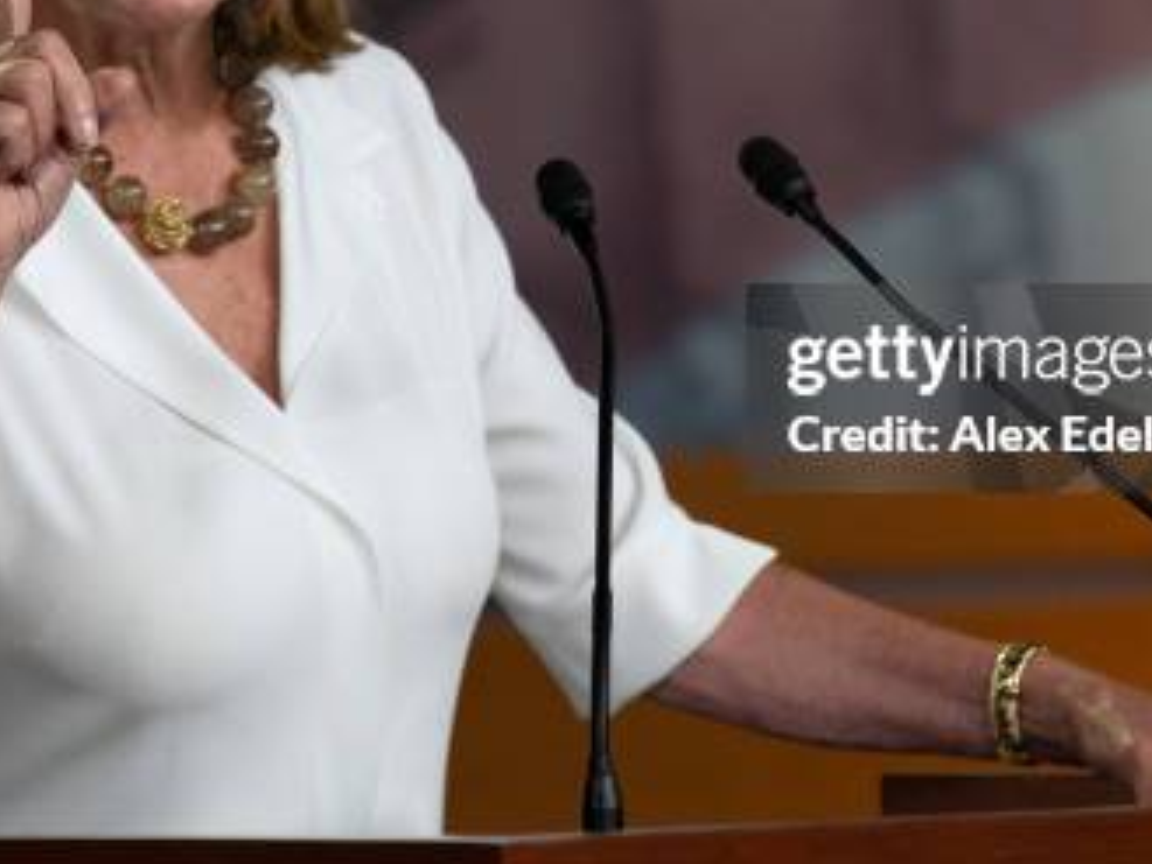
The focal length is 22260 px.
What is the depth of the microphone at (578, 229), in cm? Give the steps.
Edge pixels: (569, 160), (616, 831)
Actual size across the line of sight ≈ 29.5 cm
Size in the image = sqrt((616 - 569)^2 + (831 - 160)^2) = 673 px
Depth = focal length * actual size / size in the image = 22260 * 29.5 / 673 = 975.7 cm
